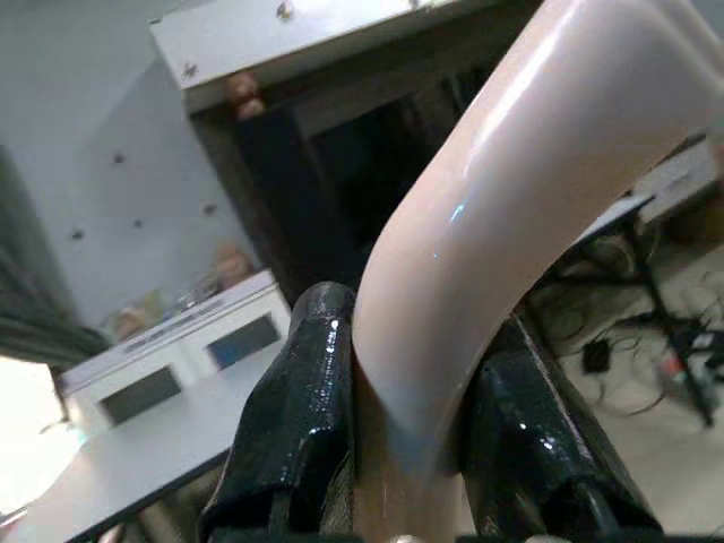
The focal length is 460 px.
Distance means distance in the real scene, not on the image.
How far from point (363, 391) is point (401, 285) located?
0.018 metres

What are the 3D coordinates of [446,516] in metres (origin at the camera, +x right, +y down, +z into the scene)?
(0.015, 0.042, 0.077)

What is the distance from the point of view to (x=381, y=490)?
7.3 centimetres

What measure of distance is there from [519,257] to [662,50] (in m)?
0.041

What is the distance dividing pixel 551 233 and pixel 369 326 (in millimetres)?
28

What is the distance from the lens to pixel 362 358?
6.8 cm

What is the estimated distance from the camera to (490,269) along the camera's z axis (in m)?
0.060

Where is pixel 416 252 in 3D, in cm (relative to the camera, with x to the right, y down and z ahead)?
(0.8, -0.2, 6.2)

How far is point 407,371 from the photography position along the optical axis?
0.065 m

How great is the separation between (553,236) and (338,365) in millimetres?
34

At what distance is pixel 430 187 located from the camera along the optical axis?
0.064 m

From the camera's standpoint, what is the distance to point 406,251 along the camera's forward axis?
2.49 inches

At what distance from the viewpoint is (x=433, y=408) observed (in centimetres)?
6.7

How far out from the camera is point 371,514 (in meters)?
0.074

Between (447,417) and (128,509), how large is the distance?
0.971 meters

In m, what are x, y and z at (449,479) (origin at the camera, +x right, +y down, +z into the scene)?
(0.014, 0.034, 0.073)

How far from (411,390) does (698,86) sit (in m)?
0.064

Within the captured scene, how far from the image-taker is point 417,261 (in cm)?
6.2
